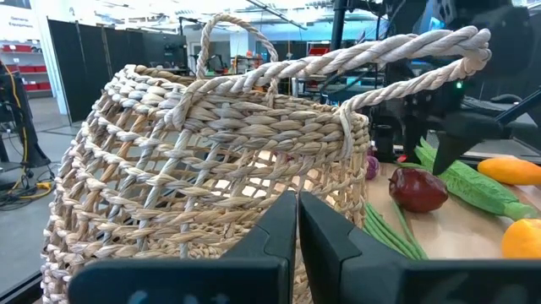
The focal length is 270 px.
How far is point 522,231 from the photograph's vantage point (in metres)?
0.320

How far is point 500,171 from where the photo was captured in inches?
20.16

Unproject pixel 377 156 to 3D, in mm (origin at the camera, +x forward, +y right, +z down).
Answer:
(644, 246, 4)

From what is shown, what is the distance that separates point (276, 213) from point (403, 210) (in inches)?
15.74

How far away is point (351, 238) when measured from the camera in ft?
0.217

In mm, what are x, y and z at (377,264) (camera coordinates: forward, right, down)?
(45, 17, 18)

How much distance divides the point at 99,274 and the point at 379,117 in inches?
26.83

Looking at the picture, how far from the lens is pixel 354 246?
62mm

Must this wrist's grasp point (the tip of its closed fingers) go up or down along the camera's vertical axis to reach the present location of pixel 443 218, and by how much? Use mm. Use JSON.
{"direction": "down", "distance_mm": 70}

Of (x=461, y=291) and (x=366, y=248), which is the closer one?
(x=461, y=291)

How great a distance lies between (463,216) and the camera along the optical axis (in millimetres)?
384

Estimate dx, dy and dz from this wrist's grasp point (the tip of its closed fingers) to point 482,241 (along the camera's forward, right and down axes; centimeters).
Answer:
(22.8, 25.1, 8.8)

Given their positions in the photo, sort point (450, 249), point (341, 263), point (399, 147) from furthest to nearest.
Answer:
point (399, 147) → point (450, 249) → point (341, 263)

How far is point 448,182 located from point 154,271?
562mm

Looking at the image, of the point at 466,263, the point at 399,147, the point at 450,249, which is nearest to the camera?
the point at 466,263

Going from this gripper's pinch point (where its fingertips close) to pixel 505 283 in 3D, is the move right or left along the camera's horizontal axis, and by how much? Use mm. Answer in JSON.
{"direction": "right", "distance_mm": 20}

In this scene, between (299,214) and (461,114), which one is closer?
(299,214)

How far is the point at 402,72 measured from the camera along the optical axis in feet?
1.260

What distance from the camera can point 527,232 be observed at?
0.315 meters

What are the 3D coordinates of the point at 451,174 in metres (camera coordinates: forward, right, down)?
(0.497, 0.328, 0.035)

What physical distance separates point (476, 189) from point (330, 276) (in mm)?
496

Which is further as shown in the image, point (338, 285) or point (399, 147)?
point (399, 147)

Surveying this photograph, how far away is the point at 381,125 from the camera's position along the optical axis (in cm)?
64.9

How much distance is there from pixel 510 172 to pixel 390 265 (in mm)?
623

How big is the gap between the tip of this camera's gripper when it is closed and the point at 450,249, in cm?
30.9

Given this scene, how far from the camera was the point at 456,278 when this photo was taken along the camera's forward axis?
0.114 ft

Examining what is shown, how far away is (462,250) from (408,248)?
63 millimetres
